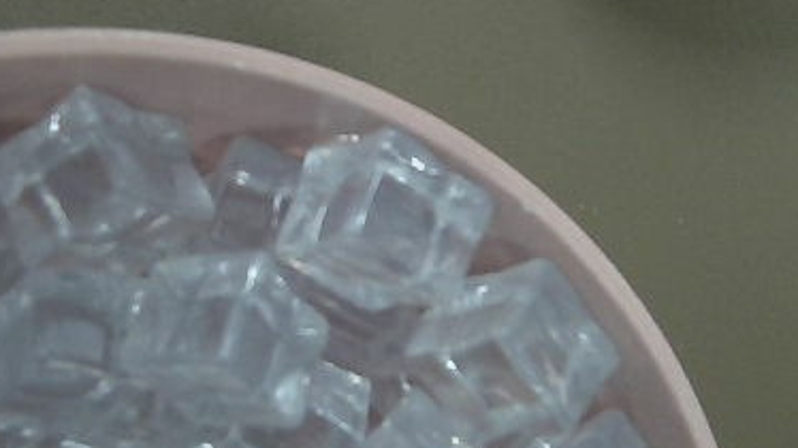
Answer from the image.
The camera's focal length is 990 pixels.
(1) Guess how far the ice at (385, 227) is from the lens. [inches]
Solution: 5.9 inches.
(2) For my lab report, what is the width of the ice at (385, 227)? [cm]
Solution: 2.9 centimetres.
